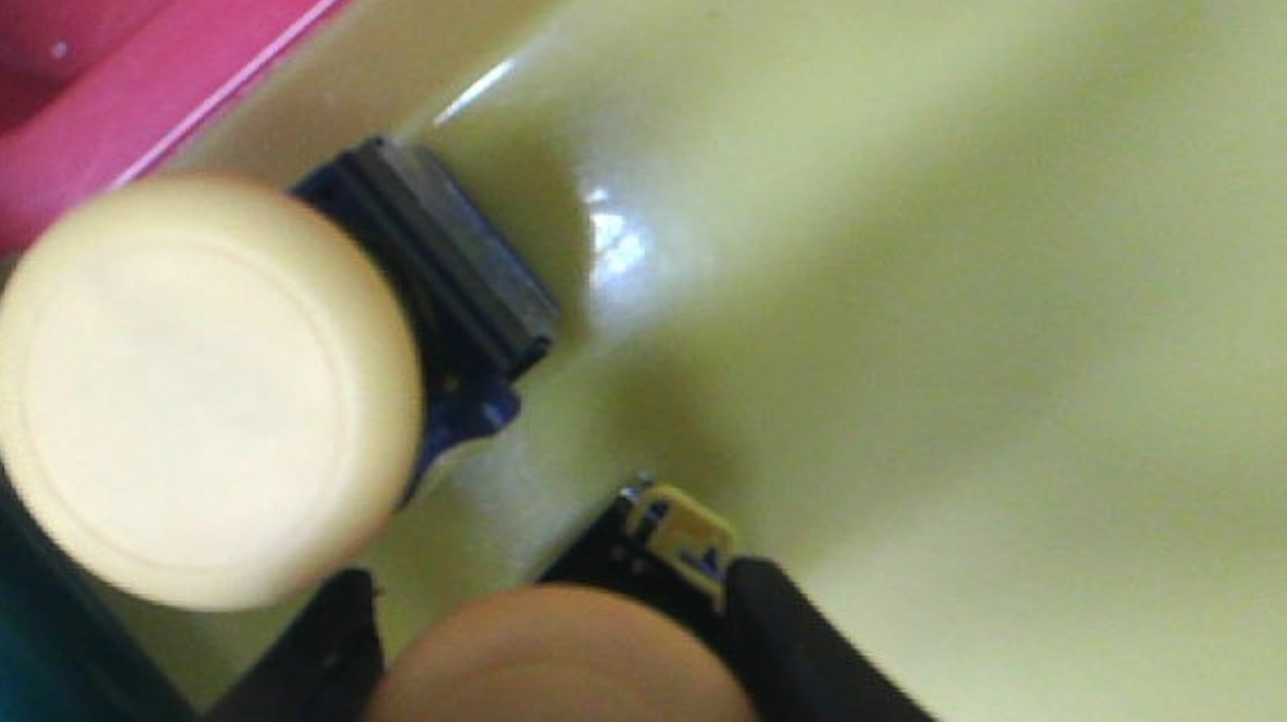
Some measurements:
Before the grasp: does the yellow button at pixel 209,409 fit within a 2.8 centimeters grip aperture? No.
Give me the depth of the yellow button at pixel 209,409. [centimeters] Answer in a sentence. The yellow button at pixel 209,409 has a depth from the camera of 9.6 centimeters.
